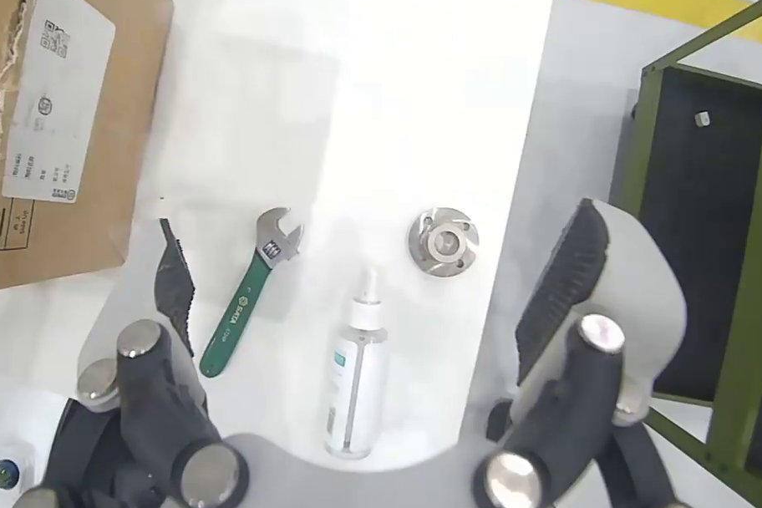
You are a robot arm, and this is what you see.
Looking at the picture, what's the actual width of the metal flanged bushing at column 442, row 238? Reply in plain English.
Best guess: 5.5 cm.
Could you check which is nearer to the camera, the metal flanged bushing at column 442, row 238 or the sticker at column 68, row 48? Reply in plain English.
The sticker sits closer.
